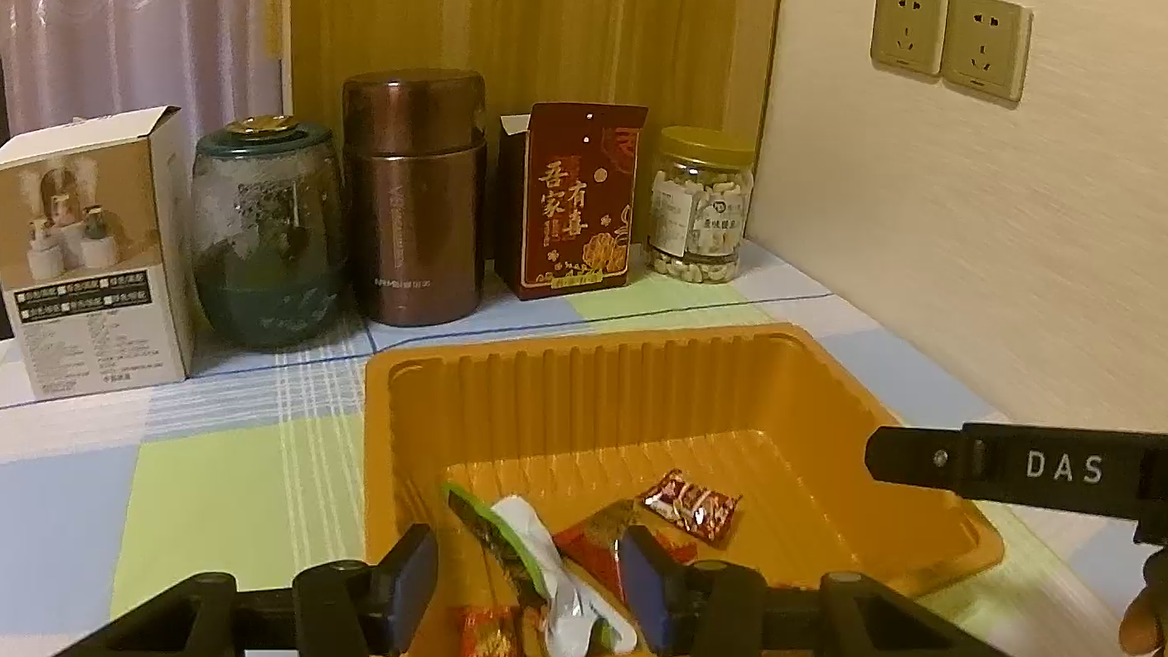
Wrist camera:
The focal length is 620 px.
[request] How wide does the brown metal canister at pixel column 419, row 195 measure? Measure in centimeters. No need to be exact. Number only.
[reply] 11
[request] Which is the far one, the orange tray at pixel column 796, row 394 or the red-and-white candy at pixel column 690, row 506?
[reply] orange tray
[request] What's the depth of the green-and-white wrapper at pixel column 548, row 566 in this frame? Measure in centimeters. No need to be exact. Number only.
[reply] 26
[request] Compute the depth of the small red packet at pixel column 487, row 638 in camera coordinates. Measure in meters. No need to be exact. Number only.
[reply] 0.24
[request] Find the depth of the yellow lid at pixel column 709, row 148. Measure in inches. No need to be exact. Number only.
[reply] 20
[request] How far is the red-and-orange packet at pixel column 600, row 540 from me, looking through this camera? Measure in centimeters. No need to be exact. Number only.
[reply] 27
